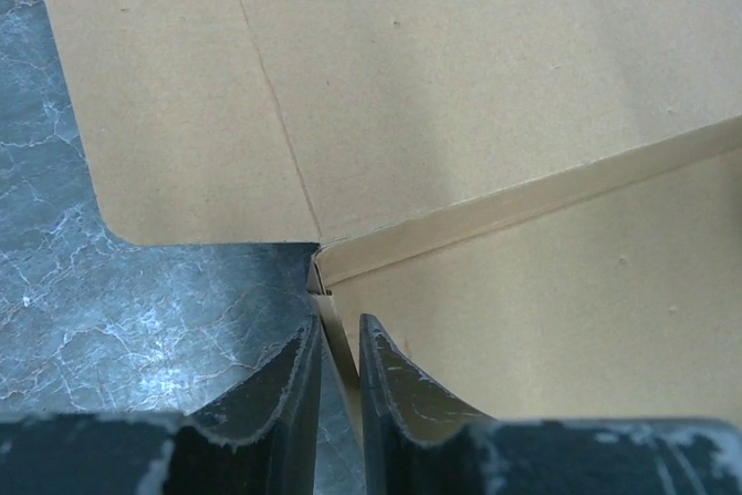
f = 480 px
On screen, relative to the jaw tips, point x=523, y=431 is lower.
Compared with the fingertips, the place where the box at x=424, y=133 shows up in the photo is higher.
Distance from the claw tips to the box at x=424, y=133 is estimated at 0.099 m.
